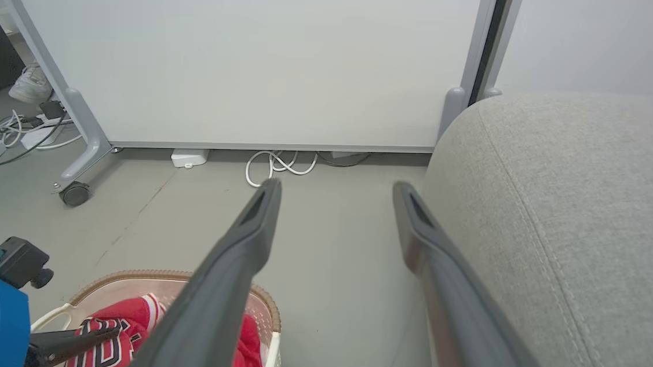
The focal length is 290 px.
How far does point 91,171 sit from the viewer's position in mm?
831

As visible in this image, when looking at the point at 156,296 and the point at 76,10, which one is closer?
the point at 156,296

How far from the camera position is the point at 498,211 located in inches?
8.96

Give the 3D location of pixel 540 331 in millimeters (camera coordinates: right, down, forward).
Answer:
(126, 88, 158)

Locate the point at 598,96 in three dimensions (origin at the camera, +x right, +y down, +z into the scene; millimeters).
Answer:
(326, -104, 308)

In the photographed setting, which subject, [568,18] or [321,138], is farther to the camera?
[321,138]

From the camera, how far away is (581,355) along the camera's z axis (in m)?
0.136

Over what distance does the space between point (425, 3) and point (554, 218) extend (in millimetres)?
469

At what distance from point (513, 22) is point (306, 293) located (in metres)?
0.637

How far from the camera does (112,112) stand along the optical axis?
73.8 cm

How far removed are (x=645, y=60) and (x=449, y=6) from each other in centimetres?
42.0

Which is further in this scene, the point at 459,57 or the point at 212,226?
the point at 212,226

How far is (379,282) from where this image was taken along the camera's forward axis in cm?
52.6

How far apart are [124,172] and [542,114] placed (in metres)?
0.969

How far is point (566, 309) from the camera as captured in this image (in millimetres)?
153

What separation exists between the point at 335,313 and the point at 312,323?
0.138ft

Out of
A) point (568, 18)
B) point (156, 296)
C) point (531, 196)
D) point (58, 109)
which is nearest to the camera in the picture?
point (531, 196)

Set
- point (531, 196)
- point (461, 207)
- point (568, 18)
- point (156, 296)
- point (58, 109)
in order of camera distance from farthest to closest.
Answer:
1. point (58, 109)
2. point (568, 18)
3. point (156, 296)
4. point (461, 207)
5. point (531, 196)

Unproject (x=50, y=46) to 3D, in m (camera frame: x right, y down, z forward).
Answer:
(-0.637, -0.316, 0.633)

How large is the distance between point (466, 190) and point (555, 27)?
0.467 metres

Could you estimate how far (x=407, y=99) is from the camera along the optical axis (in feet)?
2.057

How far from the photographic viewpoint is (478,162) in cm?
28.0

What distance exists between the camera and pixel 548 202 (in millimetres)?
202
